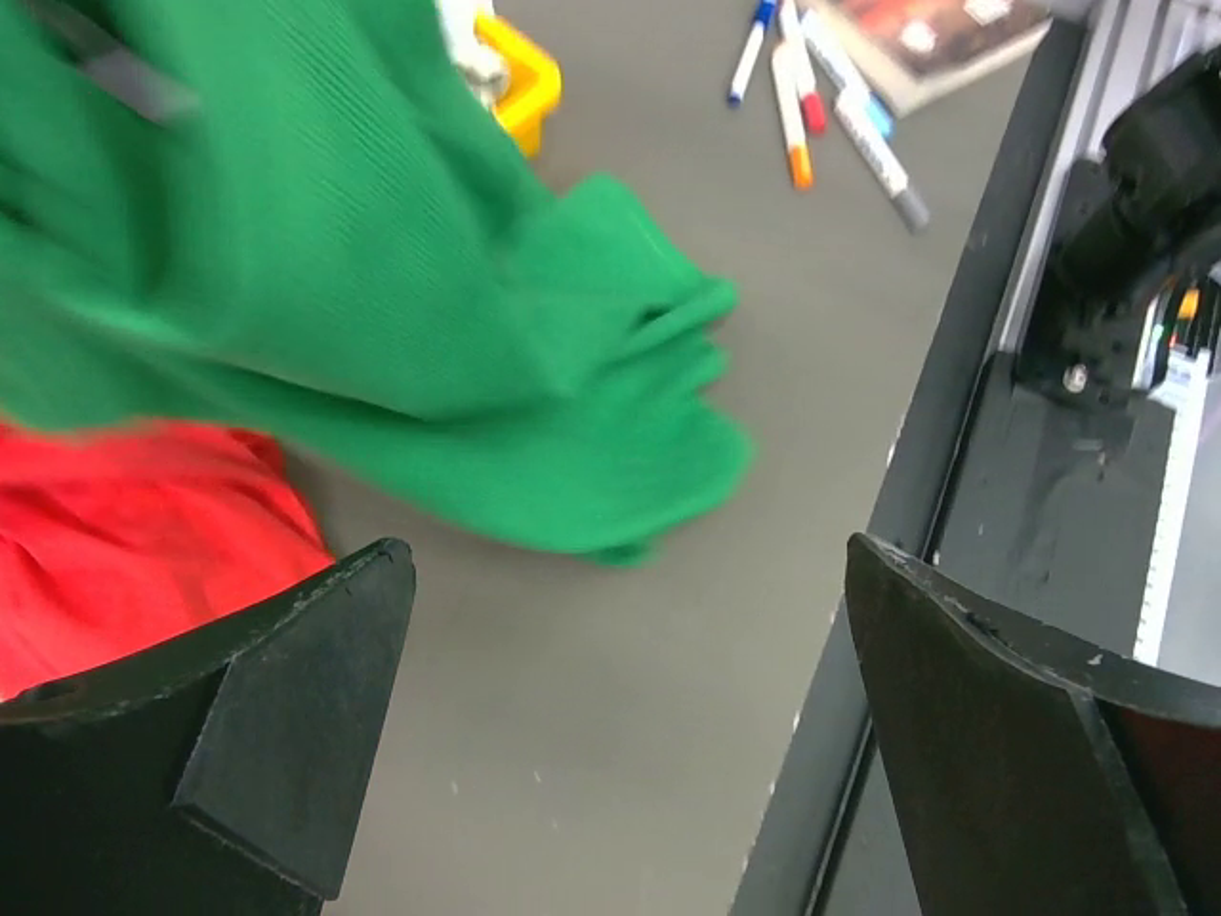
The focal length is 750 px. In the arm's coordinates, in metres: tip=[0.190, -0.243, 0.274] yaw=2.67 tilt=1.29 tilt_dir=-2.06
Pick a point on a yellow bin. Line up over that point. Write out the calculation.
Yellow bin: at (531, 100)
Spot straight below the gripper: (611, 701)
Error right in the image ≈ -0.050 m
Error up in the image ≈ 0.334 m
Image right, in the arm's axes = (cos(yaw), sin(yaw)) = (cos(2.67), sin(2.67)) = (-0.891, 0.454)
Image up, in the arm's axes = (-sin(yaw), cos(yaw)) = (-0.454, -0.891)
Move = error right × image right + error up × image up = -0.050 × (-0.891, 0.454) + 0.334 × (-0.454, -0.891) = (-0.107, -0.320) m
Target = tip + move = (0.190, -0.243) + (-0.107, -0.320) = (0.083, -0.563) m
Length of the move = √((-0.107)² + (-0.320)²) = 0.337 m
Lined up before the move (within 0.02 m)? 0.337 ≥ 0.02, so no
